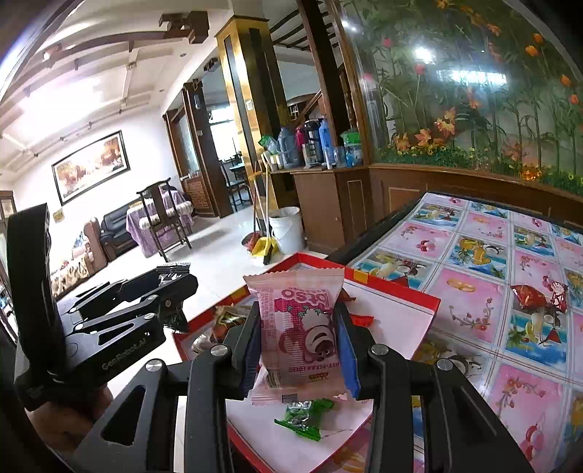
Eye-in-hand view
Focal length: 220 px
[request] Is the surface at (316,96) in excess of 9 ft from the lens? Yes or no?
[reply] no
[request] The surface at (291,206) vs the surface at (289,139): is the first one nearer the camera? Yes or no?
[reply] no
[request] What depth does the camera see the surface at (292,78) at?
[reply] around 13.1 ft
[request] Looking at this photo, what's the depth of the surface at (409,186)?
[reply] around 4.2 ft
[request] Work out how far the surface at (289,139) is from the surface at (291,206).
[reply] around 2.4 ft
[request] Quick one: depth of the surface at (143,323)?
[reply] around 0.3 ft
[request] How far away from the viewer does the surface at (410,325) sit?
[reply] around 0.8 ft
